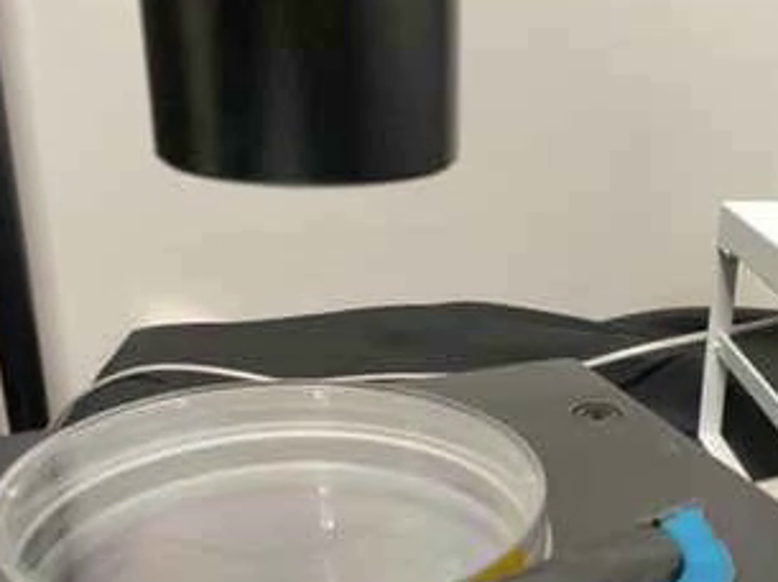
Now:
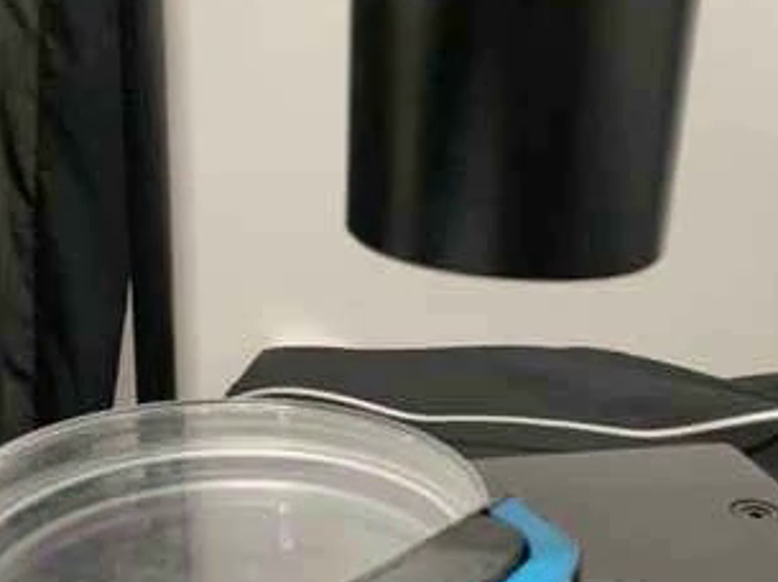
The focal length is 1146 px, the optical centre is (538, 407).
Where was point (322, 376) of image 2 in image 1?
[196, 351]
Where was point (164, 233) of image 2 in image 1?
[14, 221]
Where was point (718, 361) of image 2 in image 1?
[589, 305]
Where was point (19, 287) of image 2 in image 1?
out of view
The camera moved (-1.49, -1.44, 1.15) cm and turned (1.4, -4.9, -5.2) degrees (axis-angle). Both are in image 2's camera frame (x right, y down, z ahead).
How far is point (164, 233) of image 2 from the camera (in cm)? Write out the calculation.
Match in image 1: (14, 221)
Lens distortion: small
Without the rotation = (14, 221) rotated by (-1.4, 4.9, 5.2) degrees = (147, 215)
Parallax in y = 215 - 233 = -18 px
Pixels from centre = 215 - 407 = -192 px
Depth = (focal length * move down - pixels from centre * move ahead) / parallax = (1146 * (-1.44) - (-192) * 1.15) / (-18) = (-1650.24 - (-220.8)) / (-18) = -1429.44 / (-18) = 79.4 cm
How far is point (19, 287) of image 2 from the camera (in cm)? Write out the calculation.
Match in image 1: out of view, so can't triangulate
Depth by eye: about 79.9 cm
